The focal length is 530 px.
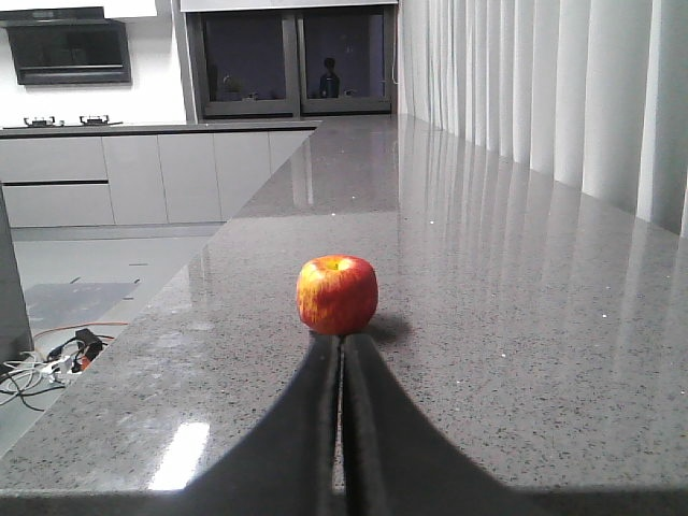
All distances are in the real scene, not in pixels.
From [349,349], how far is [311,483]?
0.044m

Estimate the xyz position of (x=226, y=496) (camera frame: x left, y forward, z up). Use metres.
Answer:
(0.013, 0.061, -0.029)

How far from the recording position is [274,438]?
76mm

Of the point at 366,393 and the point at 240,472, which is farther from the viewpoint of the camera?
the point at 366,393

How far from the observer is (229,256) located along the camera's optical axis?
0.713 m

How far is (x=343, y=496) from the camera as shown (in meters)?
0.281

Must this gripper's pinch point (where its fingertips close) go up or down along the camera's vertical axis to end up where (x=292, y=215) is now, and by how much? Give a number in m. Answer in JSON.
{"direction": "up", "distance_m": 0.076}

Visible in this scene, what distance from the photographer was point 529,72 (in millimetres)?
1365

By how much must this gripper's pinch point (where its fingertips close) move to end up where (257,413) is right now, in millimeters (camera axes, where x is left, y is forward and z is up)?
(57, 235, -85)

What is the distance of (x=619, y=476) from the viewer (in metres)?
0.287

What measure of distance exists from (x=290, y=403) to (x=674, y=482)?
286mm

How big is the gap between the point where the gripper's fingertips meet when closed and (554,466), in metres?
0.232

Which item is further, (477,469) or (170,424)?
(170,424)

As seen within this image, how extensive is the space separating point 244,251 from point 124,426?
1.321ft

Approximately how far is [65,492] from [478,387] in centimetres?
26.4

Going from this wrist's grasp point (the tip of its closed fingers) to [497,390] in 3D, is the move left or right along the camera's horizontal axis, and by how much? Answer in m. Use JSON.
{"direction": "right", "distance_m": 0.107}

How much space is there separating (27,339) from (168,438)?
7.797 ft

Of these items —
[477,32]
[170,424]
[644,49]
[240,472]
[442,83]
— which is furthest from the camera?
[442,83]

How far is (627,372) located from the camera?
389mm

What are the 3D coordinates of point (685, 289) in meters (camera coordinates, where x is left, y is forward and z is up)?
(-0.346, 0.540, -0.049)

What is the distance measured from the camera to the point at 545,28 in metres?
1.215

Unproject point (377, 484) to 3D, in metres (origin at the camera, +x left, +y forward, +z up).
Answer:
(-0.004, 0.065, -0.030)

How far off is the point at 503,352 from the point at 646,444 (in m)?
0.128

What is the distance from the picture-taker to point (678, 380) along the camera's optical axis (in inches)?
14.86

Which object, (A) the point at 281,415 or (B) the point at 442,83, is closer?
(A) the point at 281,415

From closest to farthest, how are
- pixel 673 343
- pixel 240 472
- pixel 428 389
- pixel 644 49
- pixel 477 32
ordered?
pixel 240 472
pixel 428 389
pixel 673 343
pixel 644 49
pixel 477 32

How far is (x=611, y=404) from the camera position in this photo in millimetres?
352
